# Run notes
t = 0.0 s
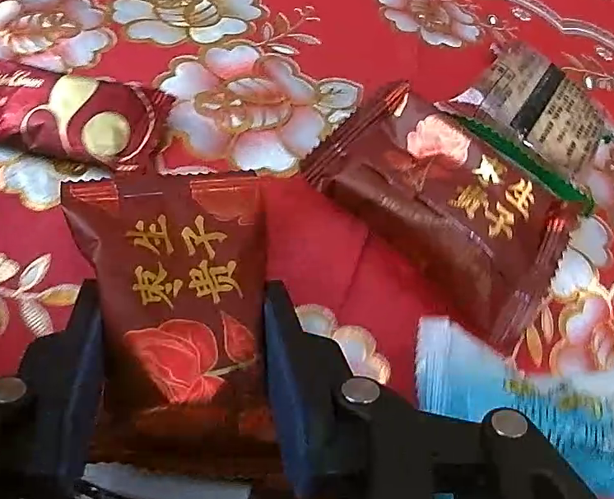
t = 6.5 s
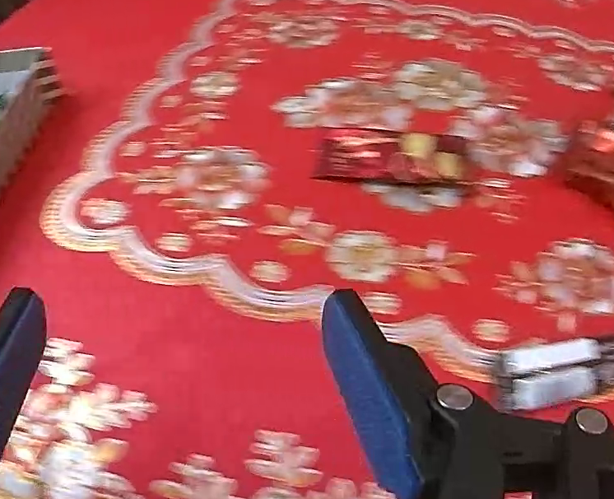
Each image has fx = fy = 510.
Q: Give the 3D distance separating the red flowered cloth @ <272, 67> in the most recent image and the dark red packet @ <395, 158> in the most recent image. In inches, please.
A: About 4.6 inches apart.
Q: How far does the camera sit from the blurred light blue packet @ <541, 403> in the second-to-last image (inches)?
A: Somewhere near 4.4 inches.
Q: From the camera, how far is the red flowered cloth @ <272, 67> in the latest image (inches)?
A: Close to 12.4 inches.
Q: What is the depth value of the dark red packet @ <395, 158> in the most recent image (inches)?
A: Approximately 10.0 inches.
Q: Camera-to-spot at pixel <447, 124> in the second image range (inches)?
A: It's about 11.0 inches away.
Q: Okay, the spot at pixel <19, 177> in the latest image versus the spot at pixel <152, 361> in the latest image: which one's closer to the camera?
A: The spot at pixel <152, 361> in the latest image is nearer.
